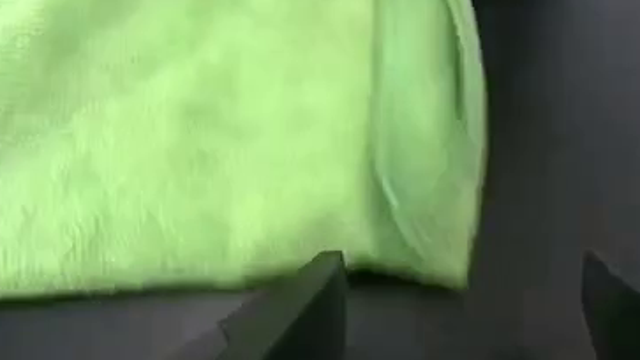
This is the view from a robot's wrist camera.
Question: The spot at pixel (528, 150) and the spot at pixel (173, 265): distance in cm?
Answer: 10.8 cm.

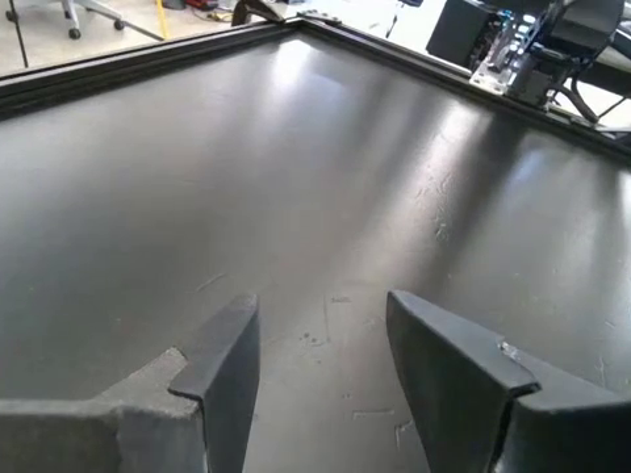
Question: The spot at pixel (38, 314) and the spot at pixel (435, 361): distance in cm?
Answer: 20.3 cm.

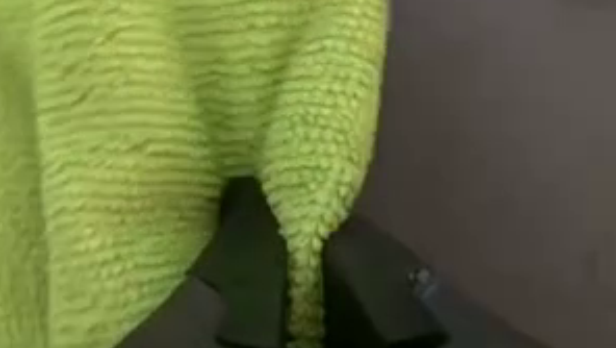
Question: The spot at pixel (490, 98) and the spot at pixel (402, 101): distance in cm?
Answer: 1.9 cm.

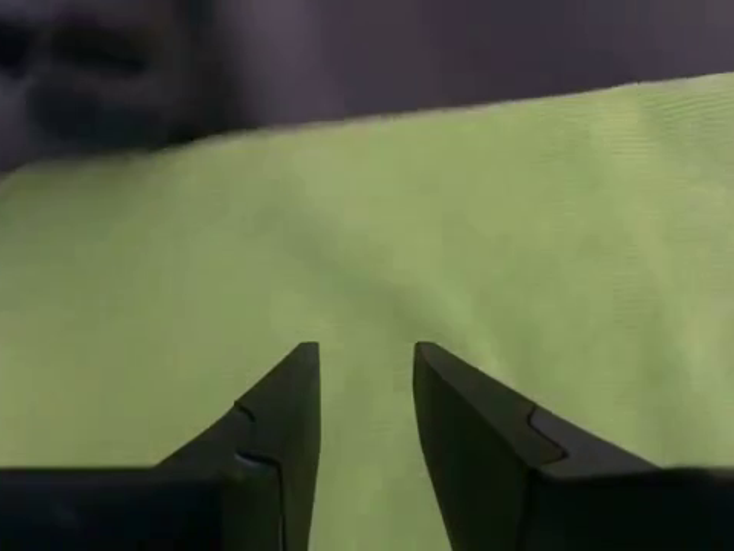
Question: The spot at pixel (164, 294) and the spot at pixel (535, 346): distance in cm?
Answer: 10.9 cm.

